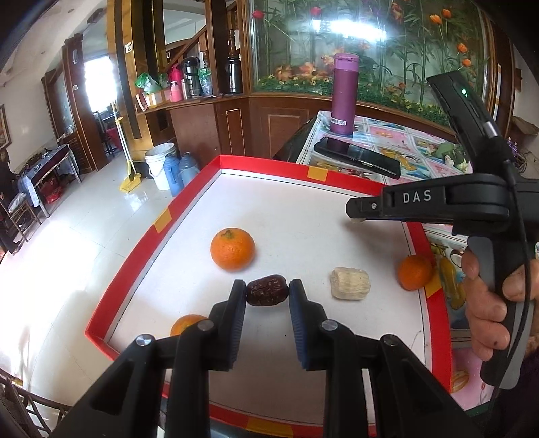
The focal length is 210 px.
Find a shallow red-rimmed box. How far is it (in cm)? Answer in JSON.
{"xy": [107, 309], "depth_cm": 11.8}
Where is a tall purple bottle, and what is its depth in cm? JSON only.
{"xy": [347, 63], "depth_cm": 32.7}
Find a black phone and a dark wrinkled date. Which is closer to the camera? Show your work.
Black phone: pixel (350, 154), depth ≈ 33.8 cm
Dark wrinkled date: pixel (268, 291), depth ≈ 12.0 cm
Comparison: 12.0 < 33.8
Closer to the camera: dark wrinkled date
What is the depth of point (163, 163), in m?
1.483
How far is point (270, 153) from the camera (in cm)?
149.0
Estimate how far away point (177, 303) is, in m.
0.147
